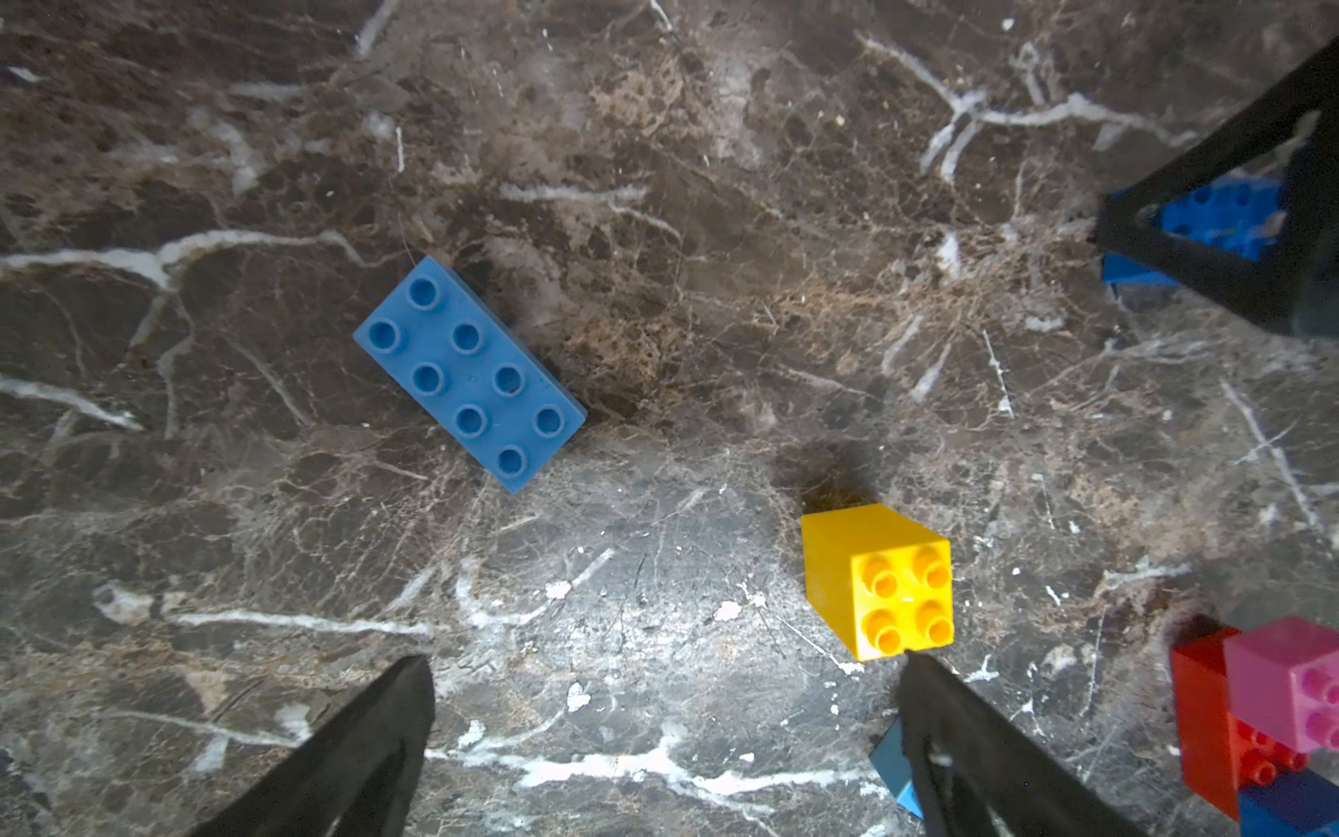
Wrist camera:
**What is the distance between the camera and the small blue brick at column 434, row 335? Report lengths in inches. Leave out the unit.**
5.4

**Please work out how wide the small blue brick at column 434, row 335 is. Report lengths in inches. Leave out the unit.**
1.3

